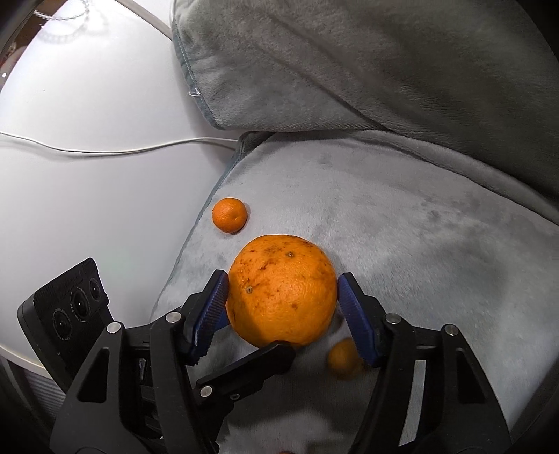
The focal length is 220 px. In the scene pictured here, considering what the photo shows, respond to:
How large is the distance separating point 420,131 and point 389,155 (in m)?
0.04

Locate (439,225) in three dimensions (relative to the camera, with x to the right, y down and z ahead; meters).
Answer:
(0.104, 0.003, 0.113)

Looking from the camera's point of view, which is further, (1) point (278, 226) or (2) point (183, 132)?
(2) point (183, 132)

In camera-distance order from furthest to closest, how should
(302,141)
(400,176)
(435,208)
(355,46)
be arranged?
1. (302,141)
2. (400,176)
3. (435,208)
4. (355,46)

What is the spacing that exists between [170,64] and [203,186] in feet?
0.58

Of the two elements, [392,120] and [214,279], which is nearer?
[214,279]

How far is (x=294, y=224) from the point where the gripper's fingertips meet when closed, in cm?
6.7

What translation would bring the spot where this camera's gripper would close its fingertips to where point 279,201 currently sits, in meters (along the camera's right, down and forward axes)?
(-0.002, -0.055, 0.079)

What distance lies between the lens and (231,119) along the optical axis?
204 mm

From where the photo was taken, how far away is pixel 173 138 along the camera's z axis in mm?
235

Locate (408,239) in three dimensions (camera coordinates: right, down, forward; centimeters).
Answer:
(8.4, 1.3, 12.4)

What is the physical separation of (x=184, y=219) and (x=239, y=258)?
0.19 m

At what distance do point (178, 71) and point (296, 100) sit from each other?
0.16m

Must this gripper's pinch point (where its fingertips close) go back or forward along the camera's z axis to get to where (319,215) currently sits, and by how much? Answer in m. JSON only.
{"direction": "forward", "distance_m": 0.045}

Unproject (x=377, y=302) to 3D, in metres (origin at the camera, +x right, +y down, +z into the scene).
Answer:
(0.044, 0.037, 0.086)

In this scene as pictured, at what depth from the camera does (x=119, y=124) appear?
0.595 ft

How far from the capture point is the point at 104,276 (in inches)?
8.55

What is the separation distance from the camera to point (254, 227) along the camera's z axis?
21.5 cm

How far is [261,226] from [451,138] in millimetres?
185

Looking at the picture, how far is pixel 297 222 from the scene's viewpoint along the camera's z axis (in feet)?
0.61

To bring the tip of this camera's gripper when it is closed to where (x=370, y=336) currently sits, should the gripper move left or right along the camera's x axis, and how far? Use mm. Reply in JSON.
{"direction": "right", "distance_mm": 32}

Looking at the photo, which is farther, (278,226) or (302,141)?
(302,141)

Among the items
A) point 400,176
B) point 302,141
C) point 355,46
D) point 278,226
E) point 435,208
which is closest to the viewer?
point 355,46

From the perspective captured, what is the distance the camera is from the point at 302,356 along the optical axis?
133mm

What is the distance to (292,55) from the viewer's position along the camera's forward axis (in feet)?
0.43

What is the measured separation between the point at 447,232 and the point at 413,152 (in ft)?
0.23

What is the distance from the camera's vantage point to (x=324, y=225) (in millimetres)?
168
